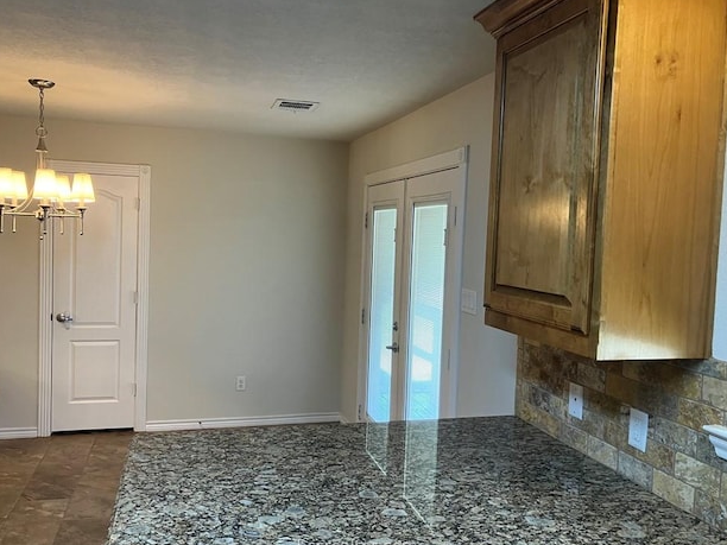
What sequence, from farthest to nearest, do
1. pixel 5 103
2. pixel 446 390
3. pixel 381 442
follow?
pixel 5 103 → pixel 446 390 → pixel 381 442

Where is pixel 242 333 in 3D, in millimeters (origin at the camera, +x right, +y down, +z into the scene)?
(-957, 481, 4967)

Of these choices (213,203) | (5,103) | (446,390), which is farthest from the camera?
(213,203)

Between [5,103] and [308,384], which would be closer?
[5,103]

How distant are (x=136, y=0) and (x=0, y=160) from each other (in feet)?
9.60

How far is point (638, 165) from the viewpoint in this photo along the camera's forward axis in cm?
150

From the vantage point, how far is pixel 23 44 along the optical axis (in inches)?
103

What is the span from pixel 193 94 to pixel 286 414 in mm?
2740

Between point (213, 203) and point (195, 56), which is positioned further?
point (213, 203)

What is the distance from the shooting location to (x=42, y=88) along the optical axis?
3350 mm

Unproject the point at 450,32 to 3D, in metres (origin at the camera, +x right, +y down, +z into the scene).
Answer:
(0.32, -0.89, 2.32)

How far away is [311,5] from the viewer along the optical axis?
2.08 meters

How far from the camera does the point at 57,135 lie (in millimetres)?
4469

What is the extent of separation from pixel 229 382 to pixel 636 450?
3.67 metres

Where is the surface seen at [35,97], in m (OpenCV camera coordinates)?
(-1.93, -1.03, 3.67)

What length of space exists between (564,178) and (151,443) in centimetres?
148

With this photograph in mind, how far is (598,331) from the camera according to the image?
151 cm

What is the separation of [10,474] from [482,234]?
10.8 feet

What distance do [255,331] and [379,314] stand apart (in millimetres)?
1179

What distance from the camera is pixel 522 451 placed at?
2.09 m

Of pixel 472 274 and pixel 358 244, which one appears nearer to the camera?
pixel 472 274

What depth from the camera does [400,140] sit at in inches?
156

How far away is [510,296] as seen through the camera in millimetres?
1908
